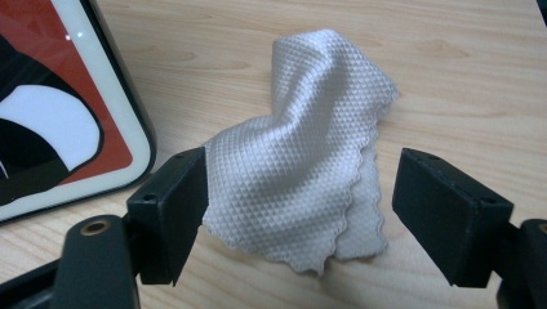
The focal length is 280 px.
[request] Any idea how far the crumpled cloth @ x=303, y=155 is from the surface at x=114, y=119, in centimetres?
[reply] Around 9.8 centimetres.
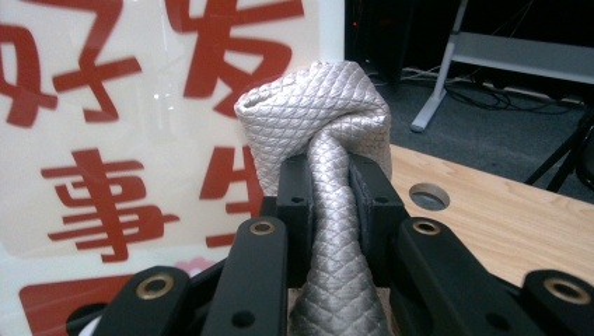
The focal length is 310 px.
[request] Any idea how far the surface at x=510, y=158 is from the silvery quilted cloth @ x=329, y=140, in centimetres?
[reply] Around 154.6 centimetres.
